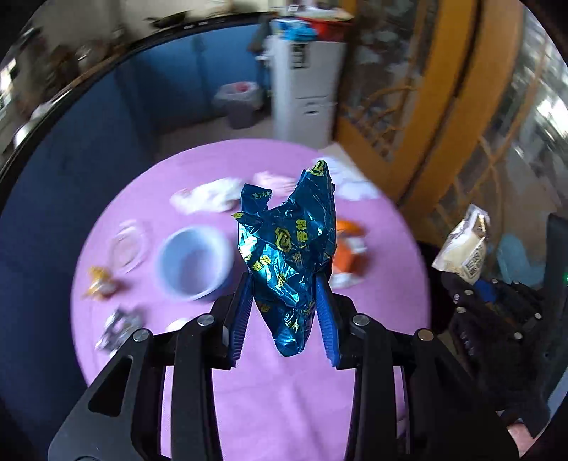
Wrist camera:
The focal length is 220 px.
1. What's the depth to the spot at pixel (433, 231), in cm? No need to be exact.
about 76 centimeters
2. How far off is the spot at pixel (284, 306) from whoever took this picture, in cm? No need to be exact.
about 11 centimeters
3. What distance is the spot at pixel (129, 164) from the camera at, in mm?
about 900 millimeters
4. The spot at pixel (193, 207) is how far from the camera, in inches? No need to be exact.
about 12 inches
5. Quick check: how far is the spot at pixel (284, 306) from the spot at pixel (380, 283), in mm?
about 182 millimeters
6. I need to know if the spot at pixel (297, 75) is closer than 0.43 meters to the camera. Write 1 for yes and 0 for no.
0
